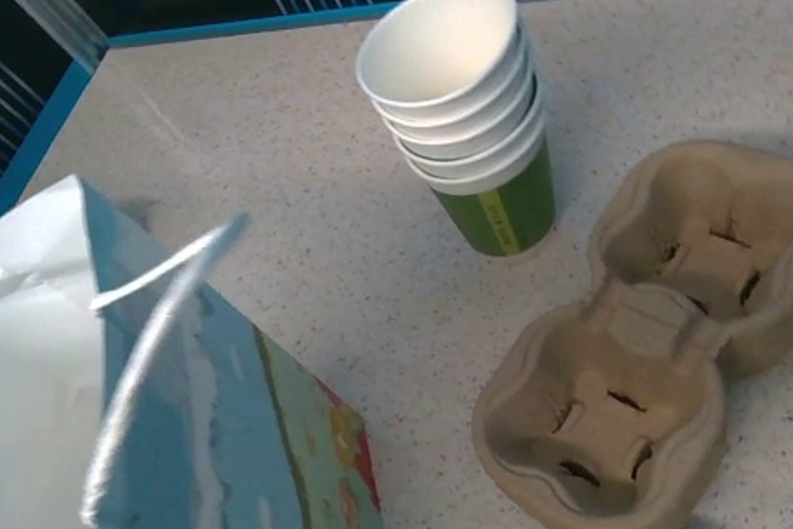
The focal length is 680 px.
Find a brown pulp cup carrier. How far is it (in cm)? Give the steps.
Pixel: (599, 421)
Edge pixels: (542, 521), (777, 155)
Size in pixels = sqrt((777 - 542)^2 + (521 - 155)^2) = 435 px
Real size ≈ 21.5 cm
Distance from the camera = focal length * real size / size in pixels = 680 * 21.5 / 435 = 33.6 cm
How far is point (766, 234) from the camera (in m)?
0.354
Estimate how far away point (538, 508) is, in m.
0.311
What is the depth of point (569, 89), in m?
0.531
